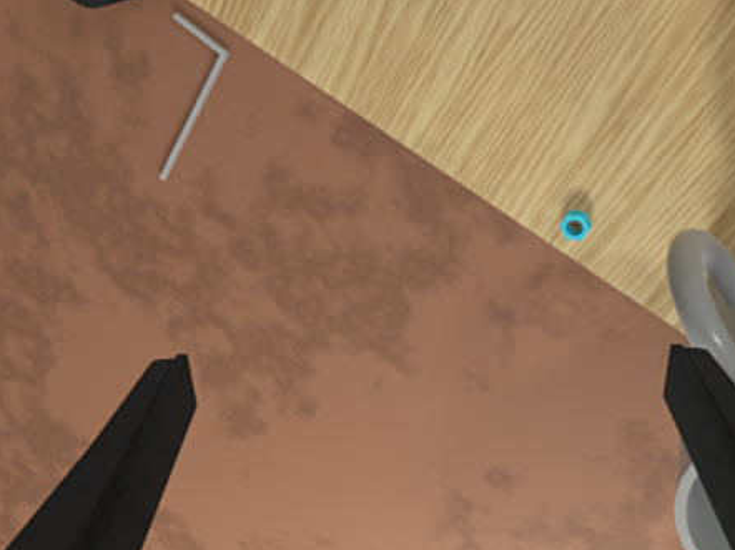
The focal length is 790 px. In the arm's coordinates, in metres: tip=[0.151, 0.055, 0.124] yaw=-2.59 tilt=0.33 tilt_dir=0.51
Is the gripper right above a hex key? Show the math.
Hex key: at (203, 92)
Spot straight below the gripper: (604, 52)
Error right in the image ≈ -0.153 m
Error up in the image ≈ -0.022 m
Image right, in the arm's axes = (cos(yaw), sin(yaw)) = (cos(-2.59), sin(-2.59)) = (-0.852, -0.524)
Image up, in the arm's axes = (-sin(yaw), cos(yaw)) = (0.524, -0.852)
Move = error right * image right + error up * image up = -0.153 * (-0.852, -0.524) + (-0.022) * (0.524, -0.852) = (0.119, 0.099) m
Goal = tip + move = (0.151, 0.055) + (0.119, 0.099) = (0.270, 0.154) m
Distance to move = sqrt(0.119^2 + 0.099^2) = 0.155 m
Lined up (within 0.02 m)? 0.155 >= 0.02, so no
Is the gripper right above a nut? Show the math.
Nut: at (569, 230)
Spot straight below the gripper: (604, 52)
Error right in the image ≈ -0.007 m
Error up in the image ≈ -0.065 m
Image right, in the arm's axes = (cos(yaw), sin(yaw)) = (cos(-2.59), sin(-2.59)) = (-0.852, -0.524)
Image up, in the arm's axes = (-sin(yaw), cos(yaw)) = (0.524, -0.852)
Move = error right * image right + error up * image up = -0.007 * (-0.852, -0.524) + (-0.065) * (0.524, -0.852) = (-0.028, 0.059) m
Goal = tip + move = (0.151, 0.055) + (-0.028, 0.059) = (0.123, 0.114) m
Distance to move = sqrt((-0.028)^2 + 0.059^2) = 0.065 m
Lined up (within 0.02 m)? 0.065 >= 0.02, so no
